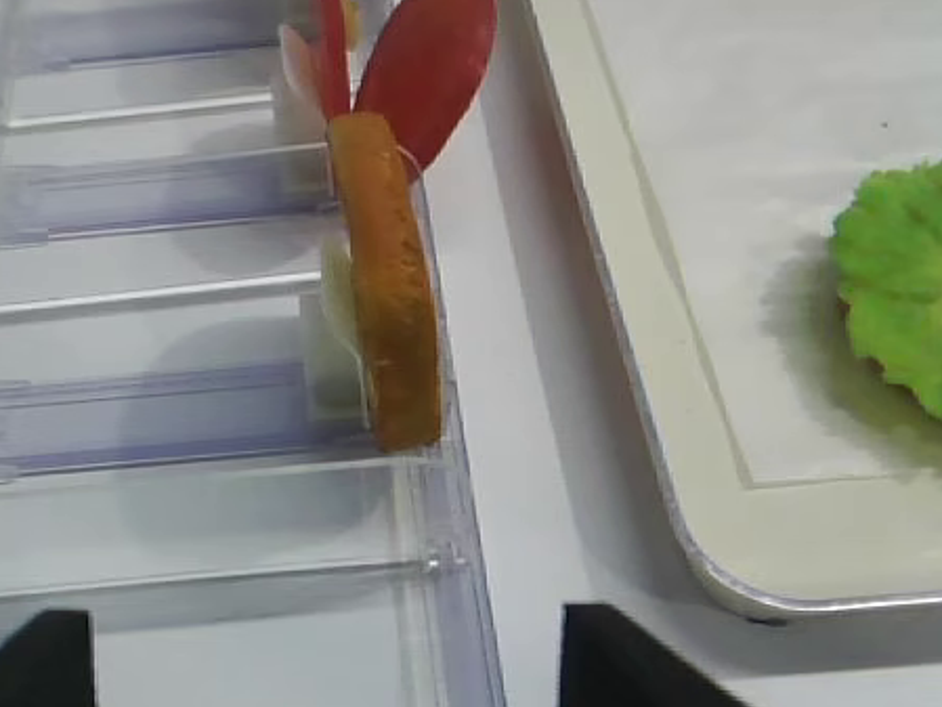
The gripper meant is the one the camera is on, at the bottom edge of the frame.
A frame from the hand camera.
Q: how far left or right do the fingers have to go to be in line with the tray at (808, 546)
[A] right 144 mm [B] left 144 mm
A: A
Q: How far ahead of the fingertips, along the approach axis, is the tray at (808, 546)?
[A] 167 mm [B] 478 mm [C] 282 mm
A: A
